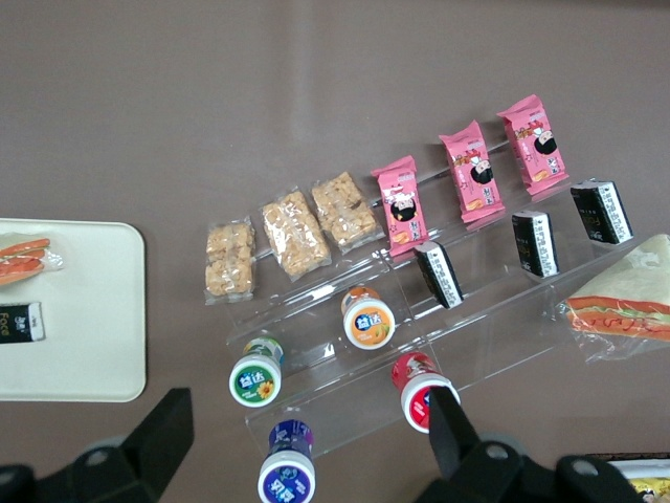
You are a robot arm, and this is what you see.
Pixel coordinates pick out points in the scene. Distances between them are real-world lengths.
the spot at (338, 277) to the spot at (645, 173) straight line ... 19in
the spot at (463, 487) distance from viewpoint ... 3in
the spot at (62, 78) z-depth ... 22in
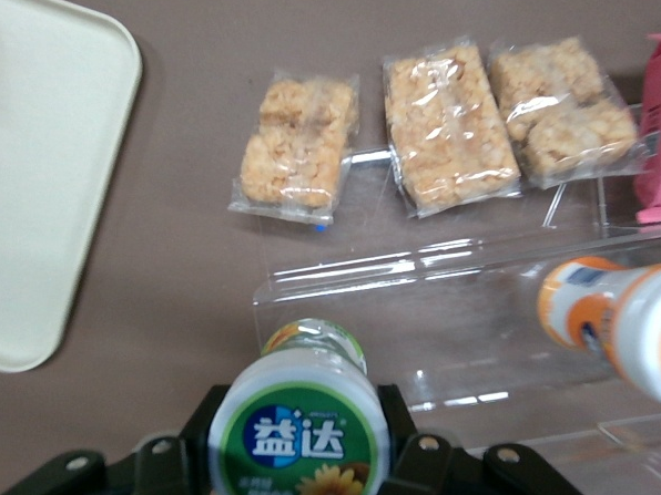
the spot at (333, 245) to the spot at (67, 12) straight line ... 10in
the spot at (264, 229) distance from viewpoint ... 12in
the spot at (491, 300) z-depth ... 12in
